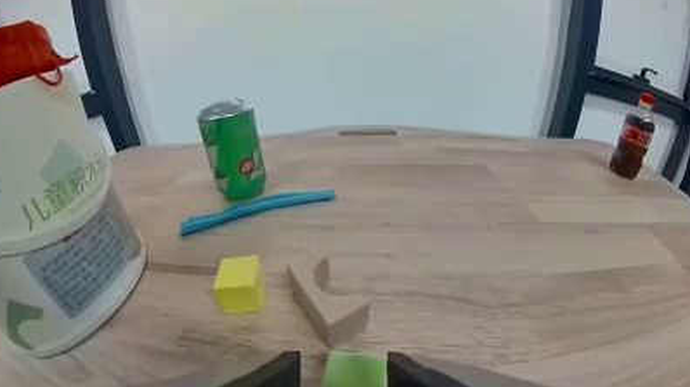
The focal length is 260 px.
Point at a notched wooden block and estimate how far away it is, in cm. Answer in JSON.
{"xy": [337, 320], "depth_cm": 14.6}
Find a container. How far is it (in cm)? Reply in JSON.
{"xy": [227, 127], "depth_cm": 26.1}
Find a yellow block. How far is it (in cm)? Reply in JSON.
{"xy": [240, 282], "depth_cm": 17.2}
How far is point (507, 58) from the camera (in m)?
0.693
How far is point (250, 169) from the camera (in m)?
0.299
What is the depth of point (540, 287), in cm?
18.3
